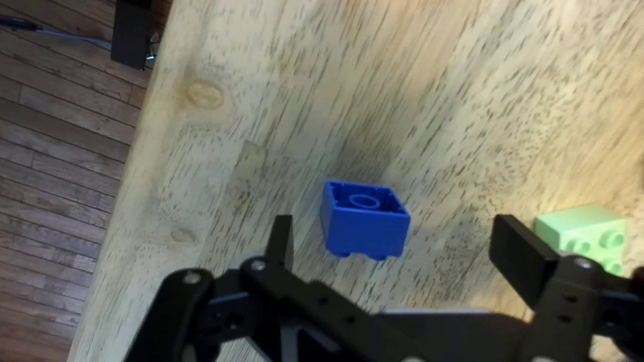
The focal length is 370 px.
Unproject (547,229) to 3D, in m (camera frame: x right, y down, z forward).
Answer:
(0.107, 0.022, 0.177)

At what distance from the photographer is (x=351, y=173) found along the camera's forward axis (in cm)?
17.0

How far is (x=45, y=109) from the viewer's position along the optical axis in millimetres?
1037

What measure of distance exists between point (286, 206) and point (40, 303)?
5.030 ft

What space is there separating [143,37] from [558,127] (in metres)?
0.950

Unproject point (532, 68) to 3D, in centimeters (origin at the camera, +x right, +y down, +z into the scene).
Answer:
(8.9, -5.0, 15.8)

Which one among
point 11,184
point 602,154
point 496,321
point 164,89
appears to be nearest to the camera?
point 496,321

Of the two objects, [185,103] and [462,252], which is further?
[462,252]

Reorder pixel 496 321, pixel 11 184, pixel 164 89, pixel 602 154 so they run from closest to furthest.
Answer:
1. pixel 496 321
2. pixel 164 89
3. pixel 602 154
4. pixel 11 184

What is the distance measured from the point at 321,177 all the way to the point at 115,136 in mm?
1106

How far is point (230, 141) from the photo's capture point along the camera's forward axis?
0.160 meters

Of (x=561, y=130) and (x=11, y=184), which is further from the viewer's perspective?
(x=11, y=184)

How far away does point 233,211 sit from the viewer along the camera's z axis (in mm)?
173

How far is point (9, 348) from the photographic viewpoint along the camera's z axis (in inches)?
52.95

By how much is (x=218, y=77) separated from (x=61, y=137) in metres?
1.173

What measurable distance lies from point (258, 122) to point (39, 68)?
115.0 cm

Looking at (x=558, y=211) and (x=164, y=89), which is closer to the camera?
(x=164, y=89)

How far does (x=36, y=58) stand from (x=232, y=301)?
1.200m

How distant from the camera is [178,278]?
10.6cm

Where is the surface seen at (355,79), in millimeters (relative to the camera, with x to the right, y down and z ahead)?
(13, -44, 154)

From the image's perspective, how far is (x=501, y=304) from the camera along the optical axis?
0.203 m

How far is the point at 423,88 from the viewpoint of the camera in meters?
0.158

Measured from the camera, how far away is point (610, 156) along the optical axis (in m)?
0.176
